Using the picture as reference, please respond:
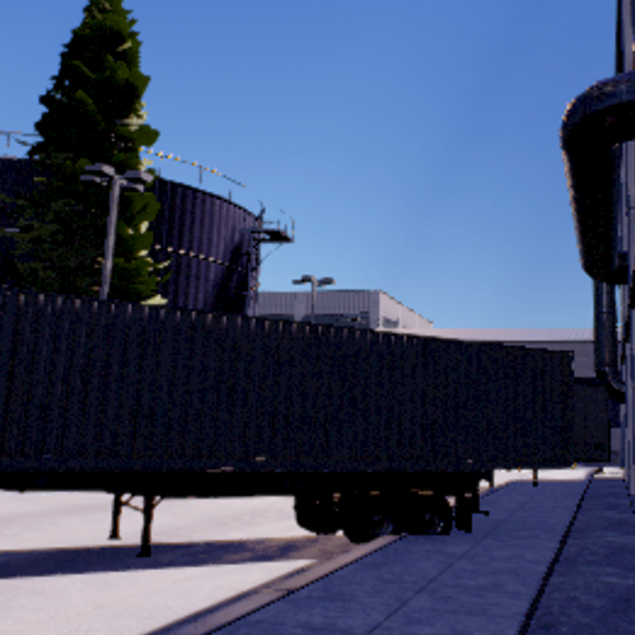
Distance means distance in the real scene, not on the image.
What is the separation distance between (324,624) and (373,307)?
229 ft

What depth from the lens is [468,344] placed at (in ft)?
48.5

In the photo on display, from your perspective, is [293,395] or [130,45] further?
[130,45]

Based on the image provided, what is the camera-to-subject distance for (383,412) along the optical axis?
540 inches

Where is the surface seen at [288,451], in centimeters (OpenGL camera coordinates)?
(-44, -212, -1278)

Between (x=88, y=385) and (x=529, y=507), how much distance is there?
12.3 m

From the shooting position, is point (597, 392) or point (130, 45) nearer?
point (597, 392)

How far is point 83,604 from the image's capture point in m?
9.18

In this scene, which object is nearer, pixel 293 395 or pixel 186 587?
pixel 186 587

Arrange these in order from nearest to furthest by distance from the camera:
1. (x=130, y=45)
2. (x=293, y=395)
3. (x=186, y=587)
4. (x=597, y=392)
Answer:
(x=186, y=587) < (x=293, y=395) < (x=597, y=392) < (x=130, y=45)

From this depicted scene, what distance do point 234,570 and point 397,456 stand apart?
366cm

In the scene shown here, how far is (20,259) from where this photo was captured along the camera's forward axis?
1255 inches

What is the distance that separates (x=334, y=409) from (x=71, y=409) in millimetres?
4258

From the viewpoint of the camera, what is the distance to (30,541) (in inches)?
533

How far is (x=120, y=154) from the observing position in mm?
27899

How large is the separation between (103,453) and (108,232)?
16337 mm

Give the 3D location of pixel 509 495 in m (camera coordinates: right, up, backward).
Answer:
(5.69, -5.13, -22.90)

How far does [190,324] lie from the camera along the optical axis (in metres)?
12.1

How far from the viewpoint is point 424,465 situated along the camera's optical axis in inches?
551

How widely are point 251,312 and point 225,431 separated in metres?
27.5

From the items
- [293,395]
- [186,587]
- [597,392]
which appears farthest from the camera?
[597,392]

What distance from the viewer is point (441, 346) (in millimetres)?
14471

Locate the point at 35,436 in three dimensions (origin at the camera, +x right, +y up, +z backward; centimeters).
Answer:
(-381, -158, -1096)
